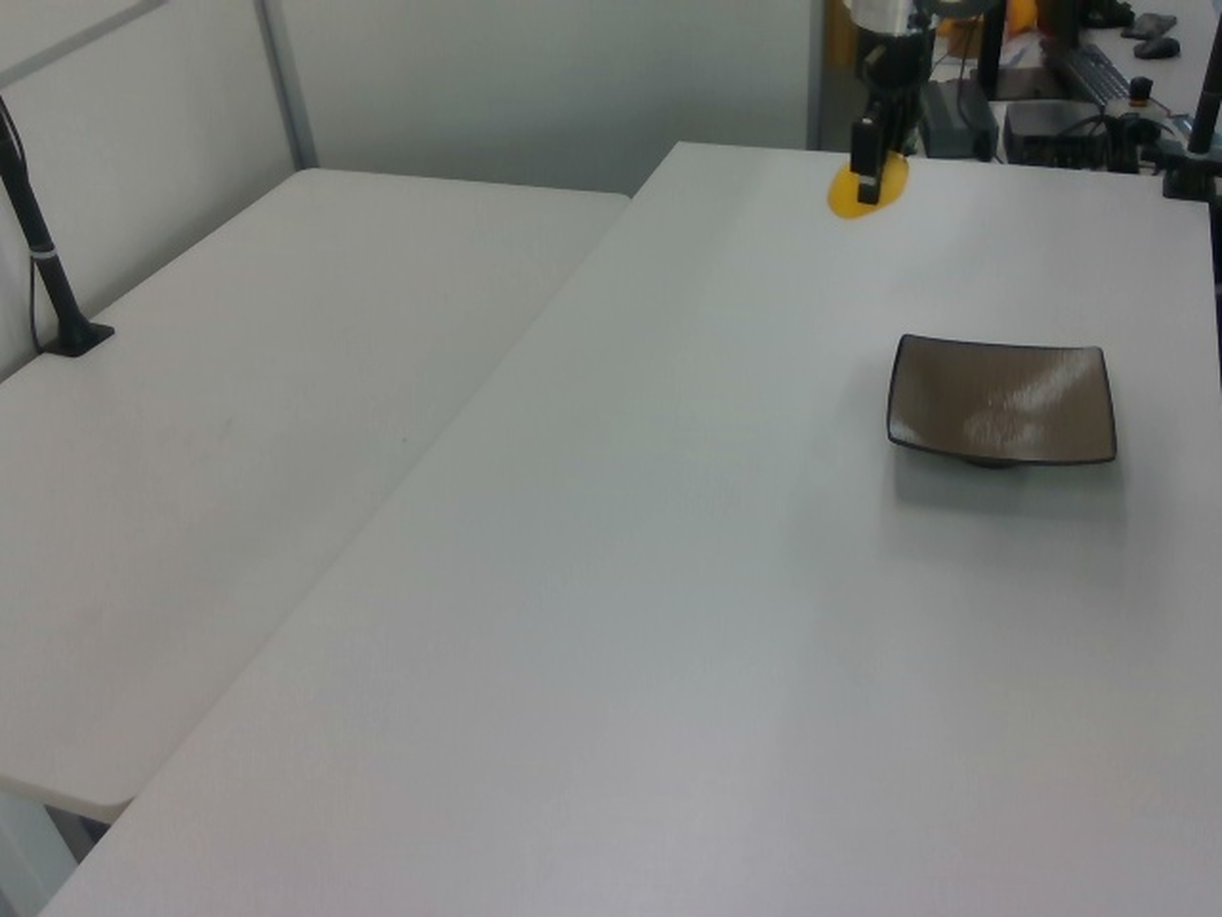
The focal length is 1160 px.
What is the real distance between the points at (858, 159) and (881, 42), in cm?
10.9
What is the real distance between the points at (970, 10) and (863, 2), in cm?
15.4
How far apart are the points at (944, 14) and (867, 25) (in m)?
0.134
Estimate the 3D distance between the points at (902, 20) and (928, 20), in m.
0.026
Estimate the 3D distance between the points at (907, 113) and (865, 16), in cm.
12.9
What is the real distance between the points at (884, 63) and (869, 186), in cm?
12.6
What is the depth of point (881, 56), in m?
1.105
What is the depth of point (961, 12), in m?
0.953
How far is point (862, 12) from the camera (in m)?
1.087
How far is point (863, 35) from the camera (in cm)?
112.1
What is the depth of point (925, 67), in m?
1.114
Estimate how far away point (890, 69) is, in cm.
110.7
